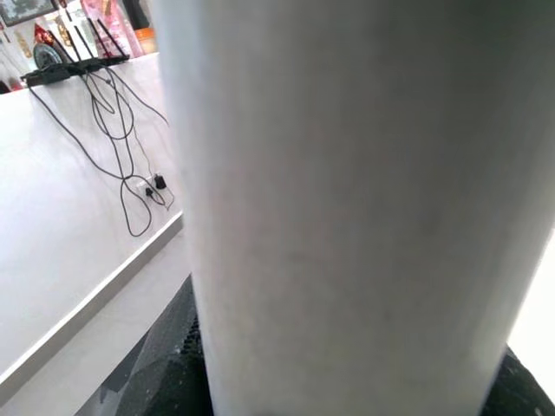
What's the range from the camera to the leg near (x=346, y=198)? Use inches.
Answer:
About 1.8 inches from the camera.
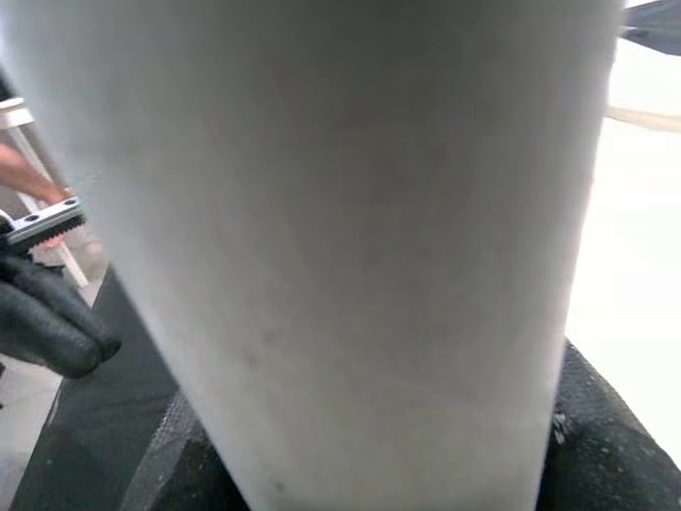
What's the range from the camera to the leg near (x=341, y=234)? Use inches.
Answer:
About 1.6 inches from the camera.
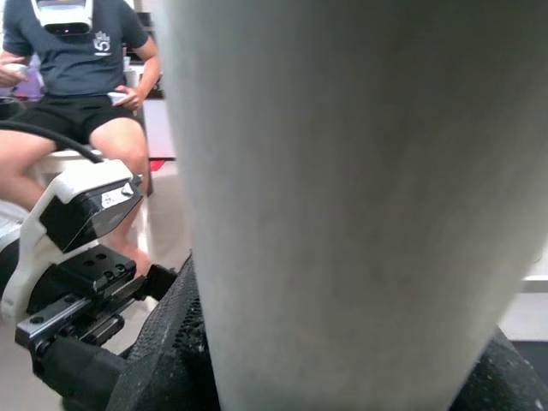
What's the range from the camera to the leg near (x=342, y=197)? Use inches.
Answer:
About 1.8 inches from the camera.
